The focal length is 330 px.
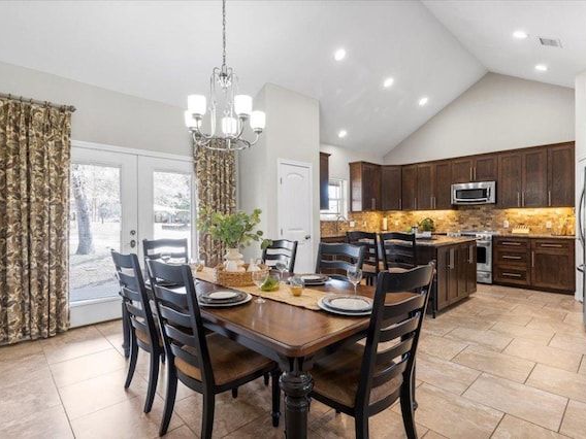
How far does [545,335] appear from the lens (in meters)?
3.51

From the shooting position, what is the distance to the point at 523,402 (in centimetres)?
228

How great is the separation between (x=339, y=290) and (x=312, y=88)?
3.68 metres

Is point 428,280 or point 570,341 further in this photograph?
point 570,341

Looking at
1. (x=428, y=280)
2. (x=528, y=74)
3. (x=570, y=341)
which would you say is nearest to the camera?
(x=428, y=280)

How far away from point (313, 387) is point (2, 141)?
3.59 metres

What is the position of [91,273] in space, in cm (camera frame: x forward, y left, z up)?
(372, 235, -63)

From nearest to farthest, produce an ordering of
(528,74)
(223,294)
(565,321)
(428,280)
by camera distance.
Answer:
(428,280), (223,294), (565,321), (528,74)

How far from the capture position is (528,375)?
2.65 metres

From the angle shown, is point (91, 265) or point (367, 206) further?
point (367, 206)

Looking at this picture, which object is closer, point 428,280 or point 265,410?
point 428,280

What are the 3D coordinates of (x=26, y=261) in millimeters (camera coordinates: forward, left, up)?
(3150, 2657, -416)

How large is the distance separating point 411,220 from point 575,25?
444 centimetres

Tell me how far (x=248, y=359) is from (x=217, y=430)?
1.69ft

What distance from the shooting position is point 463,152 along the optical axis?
6.82 m

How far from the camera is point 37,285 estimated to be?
10.6ft

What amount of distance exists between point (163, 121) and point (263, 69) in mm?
1483

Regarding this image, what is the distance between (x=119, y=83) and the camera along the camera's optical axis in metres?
3.78

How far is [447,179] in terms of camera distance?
6.84 m

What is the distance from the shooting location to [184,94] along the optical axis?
4.26 m

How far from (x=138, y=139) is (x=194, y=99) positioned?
203 cm

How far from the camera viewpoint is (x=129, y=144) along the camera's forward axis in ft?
13.0

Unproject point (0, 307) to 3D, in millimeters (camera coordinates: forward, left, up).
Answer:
(3041, 2822, -850)
